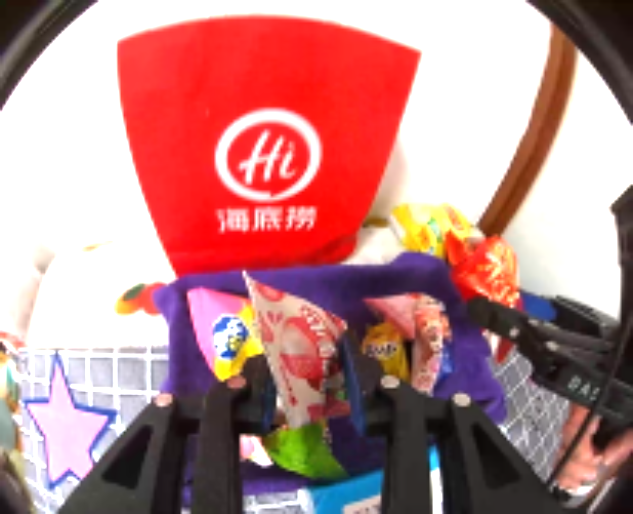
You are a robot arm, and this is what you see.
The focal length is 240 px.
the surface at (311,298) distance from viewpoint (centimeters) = 26
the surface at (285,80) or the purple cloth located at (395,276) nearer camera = surface at (285,80)
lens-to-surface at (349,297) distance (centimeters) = 28
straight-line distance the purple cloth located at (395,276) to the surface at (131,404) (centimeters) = 33
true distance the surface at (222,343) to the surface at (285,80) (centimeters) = 20
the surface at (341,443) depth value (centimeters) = 18
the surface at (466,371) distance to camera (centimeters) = 23
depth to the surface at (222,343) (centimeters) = 18
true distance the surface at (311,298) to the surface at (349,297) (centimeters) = 4
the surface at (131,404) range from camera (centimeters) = 16
